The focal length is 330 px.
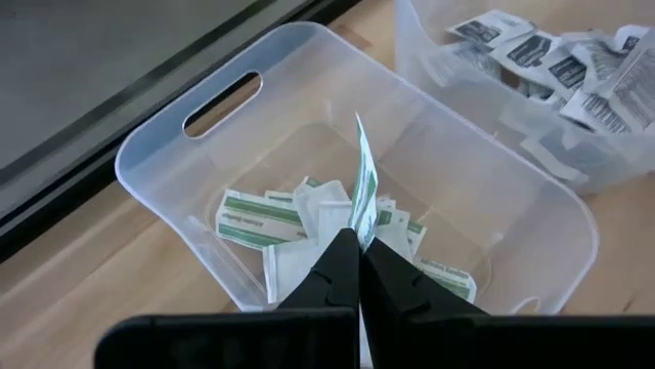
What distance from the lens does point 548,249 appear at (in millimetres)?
210

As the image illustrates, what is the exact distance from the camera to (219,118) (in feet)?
0.888

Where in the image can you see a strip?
(364, 190)

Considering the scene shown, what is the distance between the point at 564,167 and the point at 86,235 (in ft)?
1.105

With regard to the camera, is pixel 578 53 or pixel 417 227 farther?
pixel 578 53

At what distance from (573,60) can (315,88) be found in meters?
0.188

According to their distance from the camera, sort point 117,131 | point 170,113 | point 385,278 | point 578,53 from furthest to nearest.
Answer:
point 117,131
point 578,53
point 170,113
point 385,278

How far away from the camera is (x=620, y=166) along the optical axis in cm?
19.8

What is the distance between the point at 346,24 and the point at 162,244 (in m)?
0.245

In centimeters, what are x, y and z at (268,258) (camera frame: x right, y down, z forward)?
(-3.8, 4.4, 20.6)

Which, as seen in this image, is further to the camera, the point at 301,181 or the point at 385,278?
the point at 301,181

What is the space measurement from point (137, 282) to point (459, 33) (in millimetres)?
314

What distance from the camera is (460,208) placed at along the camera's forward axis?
226 mm

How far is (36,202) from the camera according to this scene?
0.763ft

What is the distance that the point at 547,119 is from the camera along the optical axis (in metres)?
0.191

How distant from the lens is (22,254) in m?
0.233

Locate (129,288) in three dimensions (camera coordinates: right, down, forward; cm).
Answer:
(-13.3, 6.7, 21.8)

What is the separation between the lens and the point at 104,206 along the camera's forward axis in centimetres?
24.5
